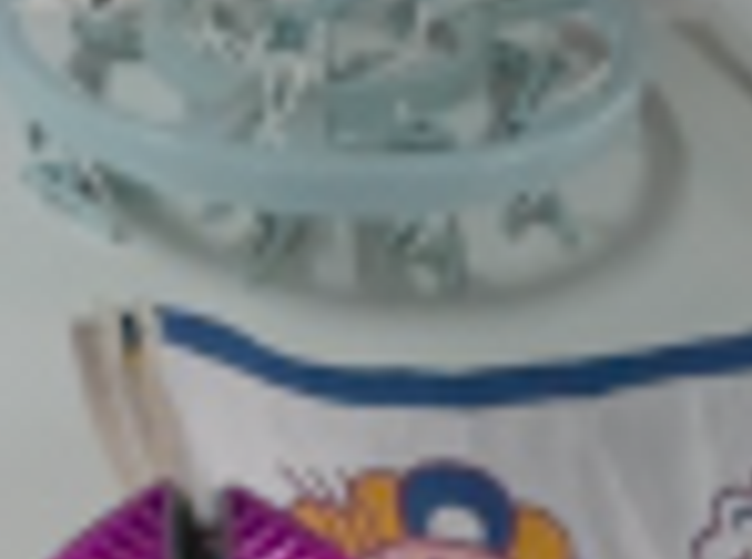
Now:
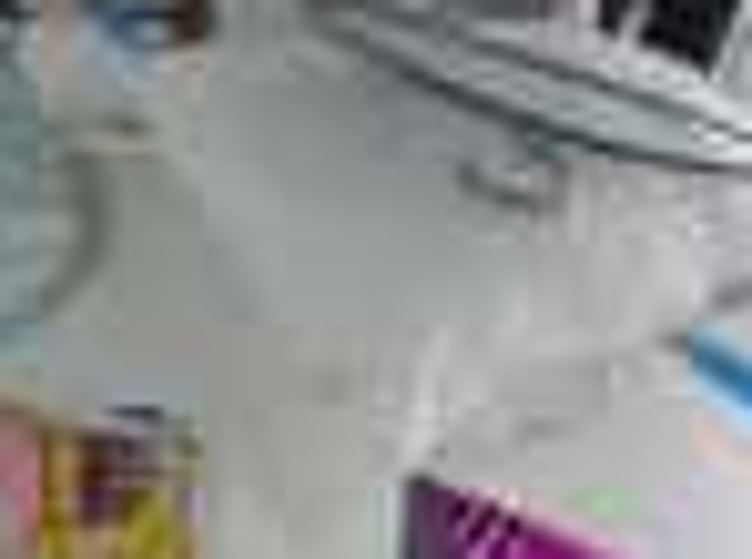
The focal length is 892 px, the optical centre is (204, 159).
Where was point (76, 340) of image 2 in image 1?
[715, 239]
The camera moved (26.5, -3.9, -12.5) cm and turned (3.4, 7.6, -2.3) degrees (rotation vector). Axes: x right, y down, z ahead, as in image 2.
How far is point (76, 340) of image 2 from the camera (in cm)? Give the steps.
In image 1: (715, 239)
Lens distortion: too large to triangulate
Estimated depth ≈ 52.2 cm
